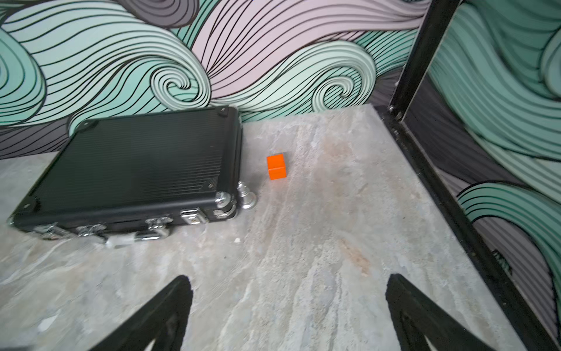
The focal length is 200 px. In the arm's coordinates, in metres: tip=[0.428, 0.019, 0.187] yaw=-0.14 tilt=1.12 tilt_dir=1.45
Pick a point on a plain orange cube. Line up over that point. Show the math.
Plain orange cube: pixel (277, 166)
Spot straight below the gripper: (290, 316)
Offset right in the picture ≈ -0.022 m
Offset up in the picture ≈ 0.197 m
Picture right, in the arm's axes = (cos(yaw), sin(yaw)) = (cos(-0.14), sin(-0.14)) = (0.990, -0.140)
Picture up, in the arm's axes = (-sin(yaw), cos(yaw)) = (0.140, 0.990)
Move = offset right · picture right + offset up · picture up = -0.022 · (0.990, -0.140) + 0.197 · (0.140, 0.990) = (0.006, 0.198) m
Target = tip + move = (0.428, 0.019) + (0.006, 0.198) = (0.434, 0.217) m
Length of the move = √(0.006² + 0.198²) = 0.198 m
Already lined up (within 0.02 m)? 0.198 ≥ 0.02, so no
